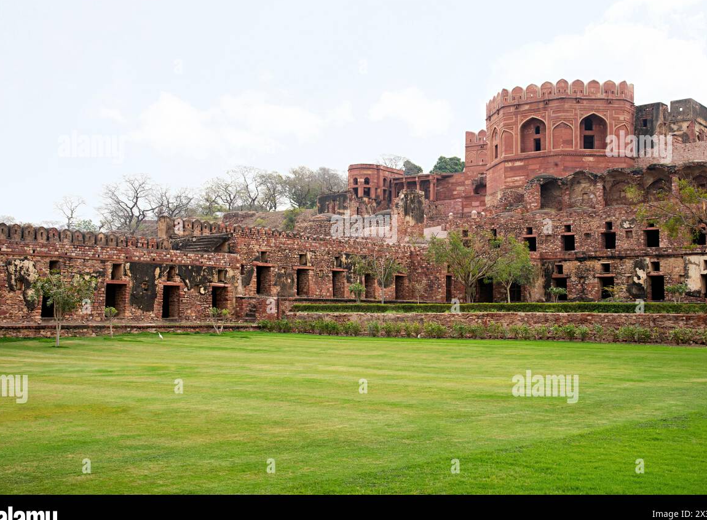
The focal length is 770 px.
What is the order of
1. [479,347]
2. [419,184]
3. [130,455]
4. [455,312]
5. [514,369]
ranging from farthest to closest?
[419,184]
[455,312]
[479,347]
[514,369]
[130,455]

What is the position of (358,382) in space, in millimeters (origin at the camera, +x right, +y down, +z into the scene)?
(83, 2184, 13740)

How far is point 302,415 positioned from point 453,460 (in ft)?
10.3

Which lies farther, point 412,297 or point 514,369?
point 412,297

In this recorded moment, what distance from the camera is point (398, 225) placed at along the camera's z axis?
62409mm

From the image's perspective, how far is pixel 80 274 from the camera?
3193 cm

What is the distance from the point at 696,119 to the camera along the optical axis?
6454cm

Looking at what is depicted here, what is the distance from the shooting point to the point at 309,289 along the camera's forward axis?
42.2 m

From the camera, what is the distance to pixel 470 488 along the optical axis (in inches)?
247

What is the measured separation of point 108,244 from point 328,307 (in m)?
10.2

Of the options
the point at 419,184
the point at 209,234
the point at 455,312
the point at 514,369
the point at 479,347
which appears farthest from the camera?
the point at 419,184

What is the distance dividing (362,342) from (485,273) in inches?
767

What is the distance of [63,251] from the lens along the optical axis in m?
31.4

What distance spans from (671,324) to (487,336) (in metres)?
6.56

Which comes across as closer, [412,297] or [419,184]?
[412,297]

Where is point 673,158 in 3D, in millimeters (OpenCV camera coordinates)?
(23087, -7340, 55273)

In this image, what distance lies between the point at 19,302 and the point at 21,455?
81.1 ft

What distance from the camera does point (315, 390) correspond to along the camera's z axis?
41.2 ft

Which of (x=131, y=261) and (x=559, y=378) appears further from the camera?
(x=131, y=261)

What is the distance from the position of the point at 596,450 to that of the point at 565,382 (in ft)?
20.1

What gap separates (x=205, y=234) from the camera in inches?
1647

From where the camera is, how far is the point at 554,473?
6.80 m

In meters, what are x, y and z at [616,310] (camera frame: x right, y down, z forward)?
(10.00, 1.91, 29.21)
